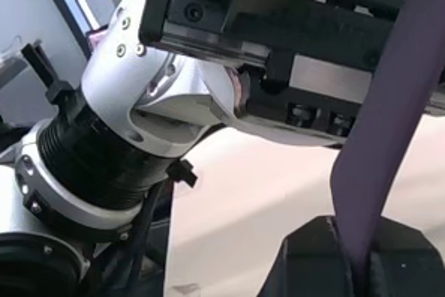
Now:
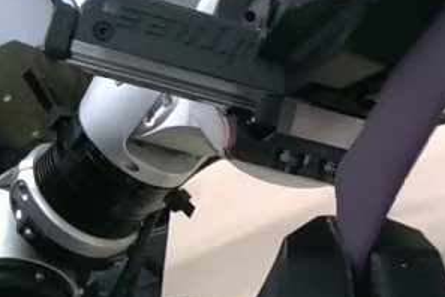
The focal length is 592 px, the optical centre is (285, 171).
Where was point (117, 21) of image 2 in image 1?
moved
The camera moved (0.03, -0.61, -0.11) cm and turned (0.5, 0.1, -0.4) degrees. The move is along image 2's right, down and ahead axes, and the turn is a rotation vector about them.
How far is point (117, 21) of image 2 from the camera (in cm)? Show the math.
Match in image 1: it moved, so can't triangulate
Depth ≈ 11.5 cm
